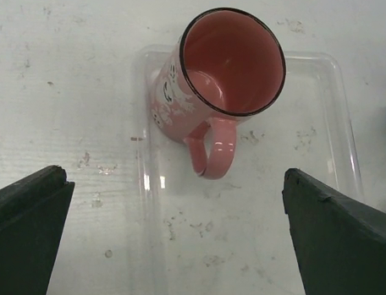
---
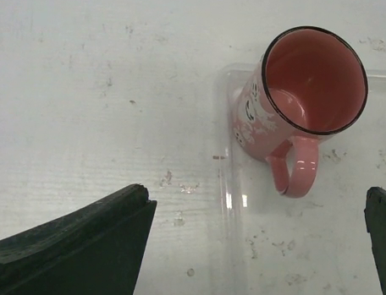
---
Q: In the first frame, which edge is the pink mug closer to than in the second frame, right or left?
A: left
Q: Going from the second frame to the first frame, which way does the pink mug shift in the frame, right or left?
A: left
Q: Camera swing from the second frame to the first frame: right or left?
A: right
